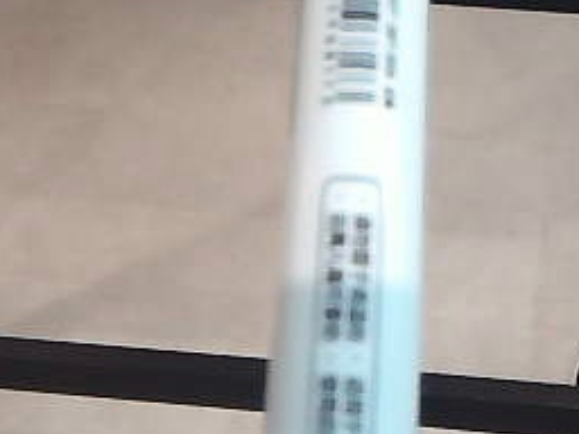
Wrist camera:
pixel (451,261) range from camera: 121.1 centimetres
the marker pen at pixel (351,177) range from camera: 10.5 centimetres
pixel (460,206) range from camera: 127.0 centimetres
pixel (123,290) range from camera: 124.5 centimetres
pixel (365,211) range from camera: 10.4 centimetres
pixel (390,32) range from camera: 11.3 centimetres
